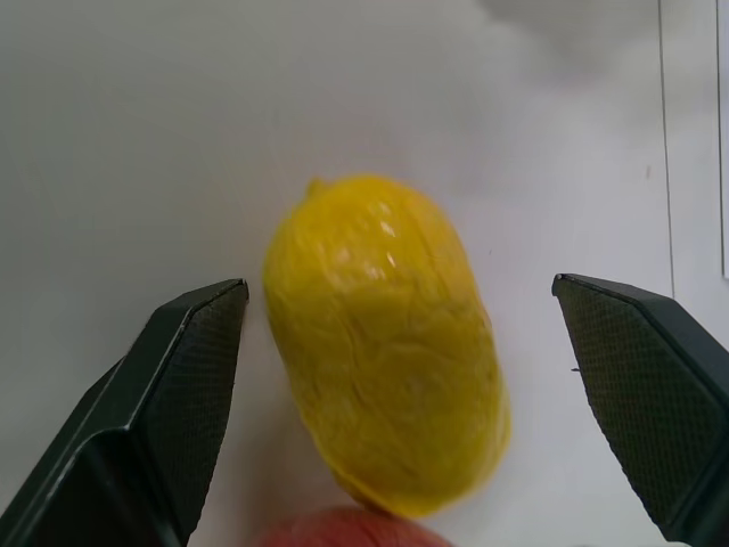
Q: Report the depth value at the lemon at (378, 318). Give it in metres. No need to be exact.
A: Roughly 0.08 metres.
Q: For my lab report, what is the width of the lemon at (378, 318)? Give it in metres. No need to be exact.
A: Roughly 0.04 metres.
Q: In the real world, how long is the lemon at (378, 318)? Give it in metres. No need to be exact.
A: Roughly 0.07 metres.
